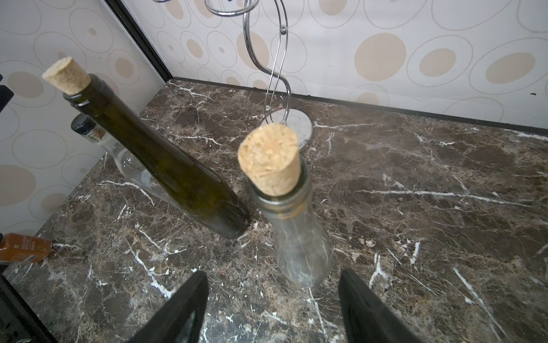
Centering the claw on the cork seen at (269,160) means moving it zero centimetres to the left and six centimetres up.
